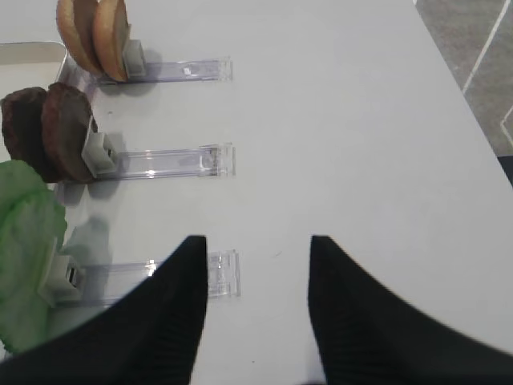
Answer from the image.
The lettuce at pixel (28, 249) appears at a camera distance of 26.9 centimeters.
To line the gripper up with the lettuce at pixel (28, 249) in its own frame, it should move 15.6 centimeters left and 7.4 centimeters down.
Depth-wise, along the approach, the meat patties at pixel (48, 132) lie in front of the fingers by 20.9 centimeters.
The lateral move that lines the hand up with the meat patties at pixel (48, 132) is 16.9 centimeters left.
